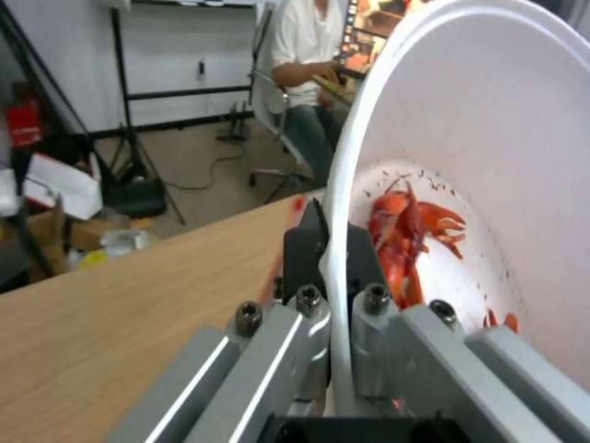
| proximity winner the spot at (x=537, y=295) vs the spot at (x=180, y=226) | the spot at (x=537, y=295) |
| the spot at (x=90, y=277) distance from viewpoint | 488 millimetres |
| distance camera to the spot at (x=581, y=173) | 196 millimetres |
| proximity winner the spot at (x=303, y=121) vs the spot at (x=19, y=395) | the spot at (x=19, y=395) |
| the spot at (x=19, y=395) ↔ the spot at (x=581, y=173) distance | 578 millimetres |
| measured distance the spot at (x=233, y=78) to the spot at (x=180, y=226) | 1425 millimetres |
